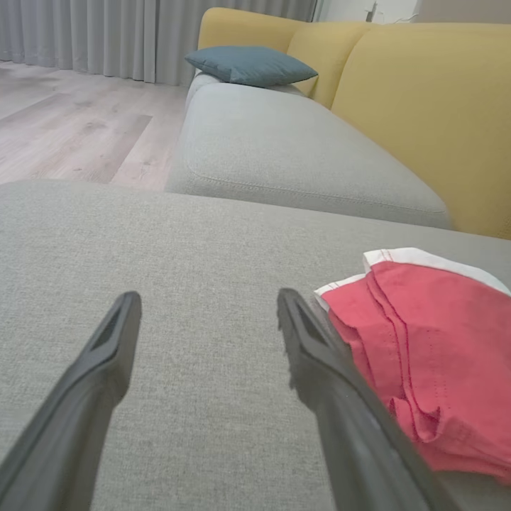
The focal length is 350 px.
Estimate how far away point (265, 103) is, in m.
1.13
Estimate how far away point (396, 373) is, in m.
0.20
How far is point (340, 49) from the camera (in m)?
1.49
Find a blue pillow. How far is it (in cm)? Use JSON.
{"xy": [255, 66], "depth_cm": 153.4}
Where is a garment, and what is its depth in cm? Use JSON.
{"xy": [432, 325], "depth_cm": 20.8}
